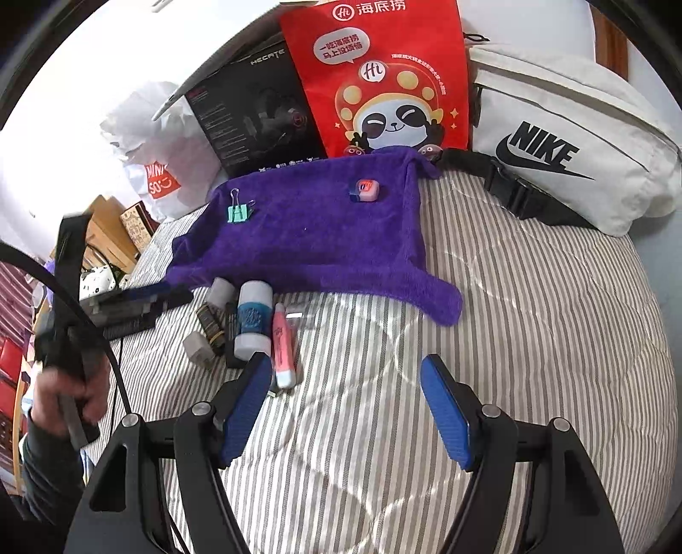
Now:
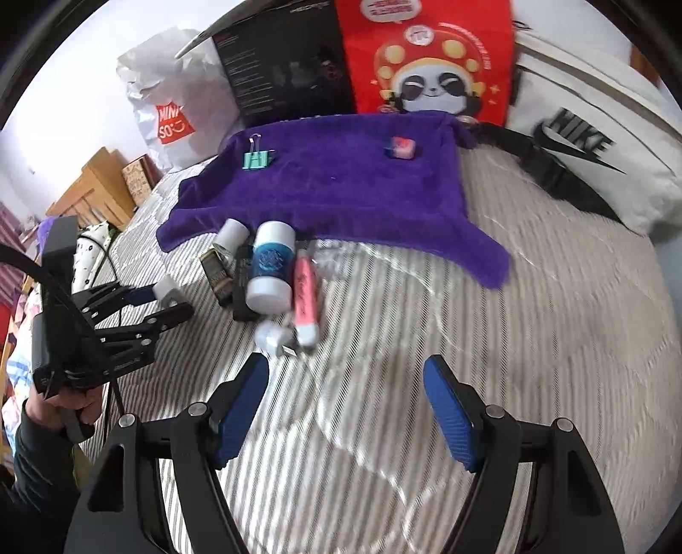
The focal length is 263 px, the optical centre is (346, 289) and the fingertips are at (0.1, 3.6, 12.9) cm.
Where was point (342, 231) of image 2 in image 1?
[311, 286]
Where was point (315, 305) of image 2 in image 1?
[291, 353]
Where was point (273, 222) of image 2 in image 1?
[253, 281]
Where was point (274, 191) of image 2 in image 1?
[254, 245]
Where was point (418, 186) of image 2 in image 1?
[380, 231]
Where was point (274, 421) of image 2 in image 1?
[263, 449]
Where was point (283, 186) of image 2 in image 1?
[262, 240]
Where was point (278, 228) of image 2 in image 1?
[258, 287]
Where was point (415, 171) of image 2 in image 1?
[379, 214]
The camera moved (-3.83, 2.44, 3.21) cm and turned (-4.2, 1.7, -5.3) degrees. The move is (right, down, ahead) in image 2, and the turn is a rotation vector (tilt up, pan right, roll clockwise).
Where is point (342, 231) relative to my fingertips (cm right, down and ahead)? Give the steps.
Match in image 1: (311, 286)
Lens distortion: small
Corrected for the turn = (311, 286) rotated by (4.2, -1.7, 5.3) degrees = (304, 263)
Shift in x = 304 - 342 = -38 px
Pixels from centre = 304 - 346 = -42 px
Depth = (focal length · move right - pixels from centre · move ahead) / shift = (263 · (-3.83) - (-42) · 3.21) / (-38) = (-1007.29 - (-134.82)) / (-38) = -872.47 / (-38) = 23.0 cm
Right of the camera = (x - centre x) · depth / focal length = (342 - 346) · 23.0 / 263 = -0.3 cm
Down from the camera = (y - centre y) · depth / focal length = (231 - 289) · 23.0 / 263 = -5.1 cm
Offset = (right, down, depth) - fingertips = (-0.3, -5.1, 23.0) - (0.1, 3.6, 12.9) = (-0.4, -8.7, 10.1) cm
Between the fingers? no
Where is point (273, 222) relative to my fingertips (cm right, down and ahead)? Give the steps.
Match in image 1: (253, 281)
Lens distortion: too large to triangulate
Depth ≈ 22.3 cm
Right of the camera ≈ -6.5 cm
Down from the camera ≈ -6.0 cm
Offset = (right, down, depth) - fingertips = (-6.5, -6.0, 22.3) - (0.1, 3.6, 12.9) = (-6.6, -9.6, 9.4) cm
Between the fingers? no
